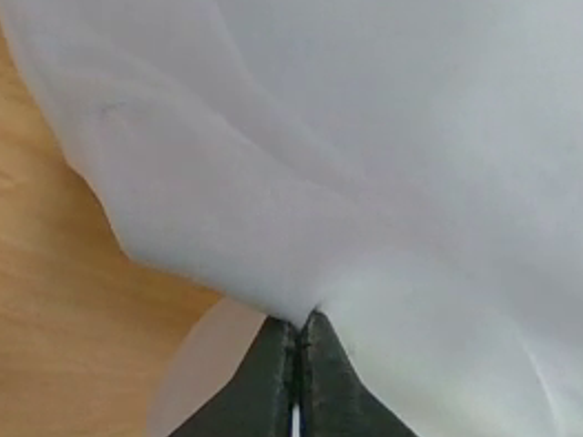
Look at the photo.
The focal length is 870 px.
### Identify the one closer to the camera: the surface at (9, 25) or the surface at (313, 32).
the surface at (9, 25)

### Of the surface at (7, 9) and the surface at (32, 347), which is a longer way from the camera?
the surface at (32, 347)

### how about the surface at (29, 116), is it farther than 30 cm from the camera
Write 1 for yes and 0 for no.
0

### At what distance from the camera does the surface at (267, 114) appear?
25.0 cm

### How far off is the surface at (114, 96) from whoever took this picture?
22.6 cm

### From the surface at (7, 9), how far is the surface at (114, 96)?
3.3 cm

